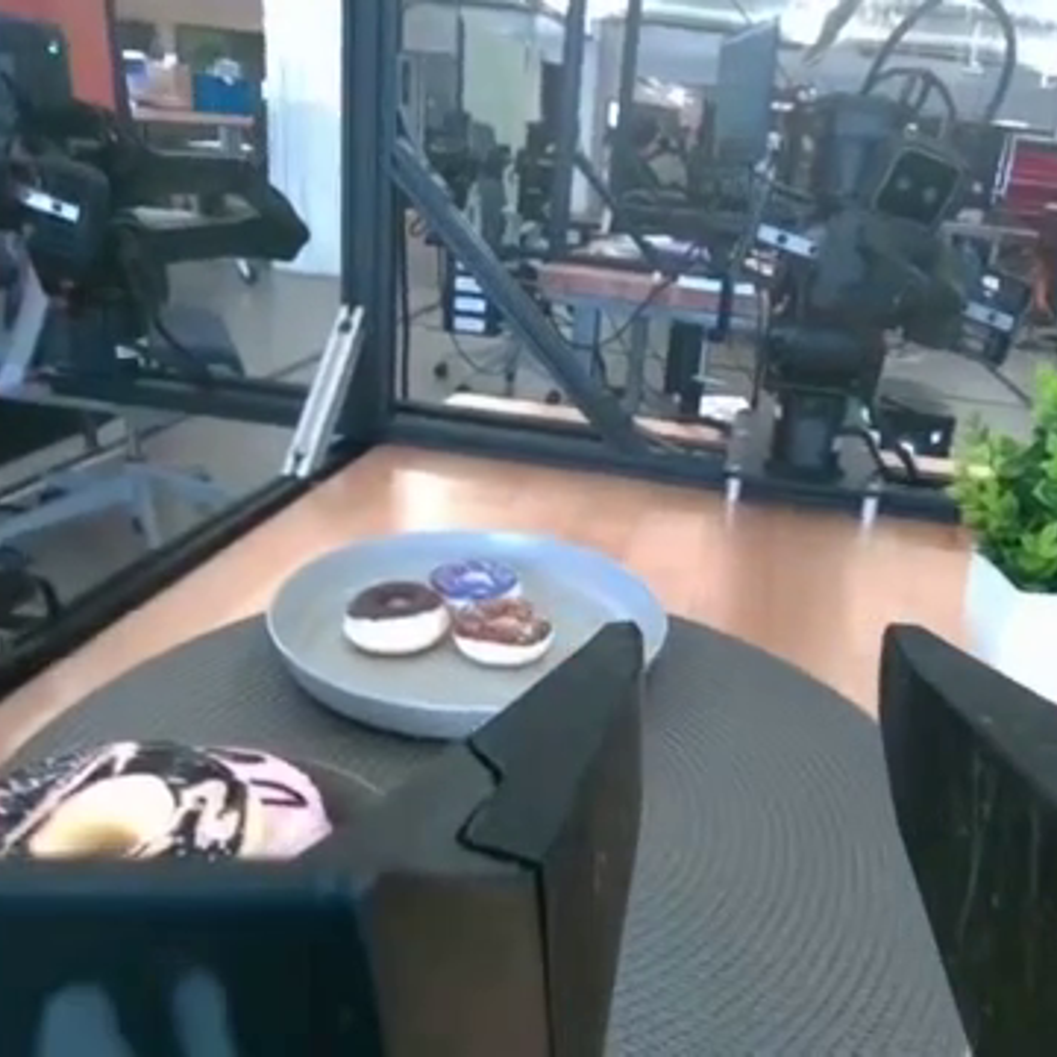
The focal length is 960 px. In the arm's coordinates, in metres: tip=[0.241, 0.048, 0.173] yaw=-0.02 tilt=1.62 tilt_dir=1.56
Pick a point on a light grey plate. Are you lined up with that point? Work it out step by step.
Light grey plate: at (585, 600)
Where the gripper would land if lowered straight down: below the picture
Gap right in the picture ≈ -0.035 m
Gap up in the picture ≈ 0.392 m
Picture right, in the arm's axes = (cos(yaw), sin(yaw)) = (cos(-0.02), sin(-0.02)) = (1.000, -0.020)
Picture up, in the arm's axes = (-sin(yaw), cos(yaw)) = (0.020, 1.000)
Move = gap right × picture right + gap up × picture up = -0.035 × (1.000, -0.020) + 0.392 × (0.020, 1.000) = (-0.027, 0.393) m
Target = tip + move = (0.241, 0.048) + (-0.027, 0.393) = (0.214, 0.441) m
Length of the move = √((-0.027)² + 0.393²) = 0.394 m
Lined up (within 0.02 m)? 0.394 ≥ 0.02, so no
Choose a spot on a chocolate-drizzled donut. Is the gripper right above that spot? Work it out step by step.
Chocolate-drizzled donut: at (397, 620)
Where the gripper would land if lowered straight down: below the picture
Gap right in the picture ≈ -0.119 m
Gap up in the picture ≈ 0.321 m
Picture right, in the arm's axes = (cos(yaw), sin(yaw)) = (cos(-0.02), sin(-0.02)) = (1.000, -0.020)
Picture up, in the arm's axes = (-sin(yaw), cos(yaw)) = (0.020, 1.000)
Move = gap right × picture right + gap up × picture up = -0.119 × (1.000, -0.020) + 0.321 × (0.020, 1.000) = (-0.113, 0.323) m
Target = tip + move = (0.241, 0.048) + (-0.113, 0.323) = (0.128, 0.371) m
Length of the move = √((-0.113)² + 0.323²) = 0.342 m
Lined up (within 0.02 m)? 0.342 ≥ 0.02, so no
